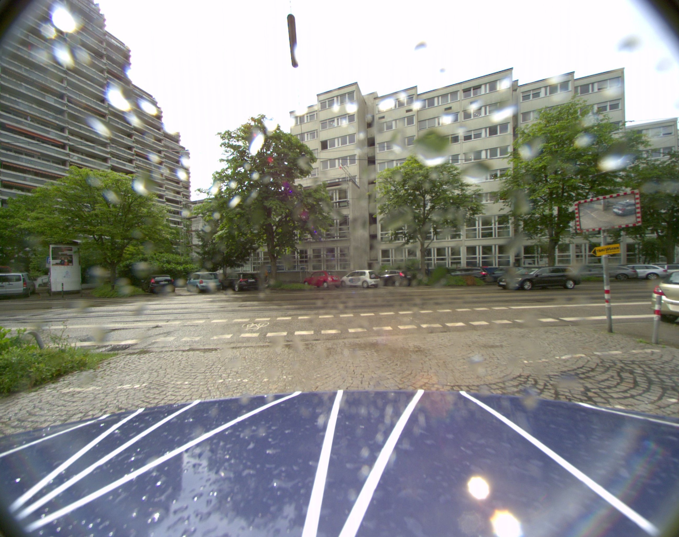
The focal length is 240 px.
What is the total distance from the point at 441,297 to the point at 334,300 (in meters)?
5.77

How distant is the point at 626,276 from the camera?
70.0 ft

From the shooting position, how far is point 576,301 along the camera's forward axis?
1066 cm

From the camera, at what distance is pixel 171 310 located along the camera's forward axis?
10.9 metres

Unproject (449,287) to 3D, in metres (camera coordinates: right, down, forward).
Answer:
(8.66, 1.32, 18.94)

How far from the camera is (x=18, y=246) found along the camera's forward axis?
1139 inches

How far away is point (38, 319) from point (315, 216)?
1675 cm

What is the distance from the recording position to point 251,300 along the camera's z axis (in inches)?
535

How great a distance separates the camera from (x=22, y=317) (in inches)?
395

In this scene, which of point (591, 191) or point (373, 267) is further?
point (373, 267)

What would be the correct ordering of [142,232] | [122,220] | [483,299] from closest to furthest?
[483,299]
[142,232]
[122,220]

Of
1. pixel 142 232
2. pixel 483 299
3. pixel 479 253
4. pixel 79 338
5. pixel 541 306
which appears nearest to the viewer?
pixel 79 338

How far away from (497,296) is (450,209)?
10113mm

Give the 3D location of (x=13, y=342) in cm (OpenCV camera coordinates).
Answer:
(-493, 107, 359)

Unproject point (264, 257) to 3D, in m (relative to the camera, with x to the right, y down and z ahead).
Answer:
(-10.11, -1.82, 31.53)

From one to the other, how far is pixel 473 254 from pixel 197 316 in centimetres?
3611

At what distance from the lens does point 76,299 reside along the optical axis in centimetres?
1658

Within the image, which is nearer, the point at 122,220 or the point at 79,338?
the point at 79,338

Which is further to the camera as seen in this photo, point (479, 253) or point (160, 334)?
point (479, 253)

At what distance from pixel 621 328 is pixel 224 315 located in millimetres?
12672

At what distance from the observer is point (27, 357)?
4.06 metres

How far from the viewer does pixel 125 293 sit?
1712 centimetres

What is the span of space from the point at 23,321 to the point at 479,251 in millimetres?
37489
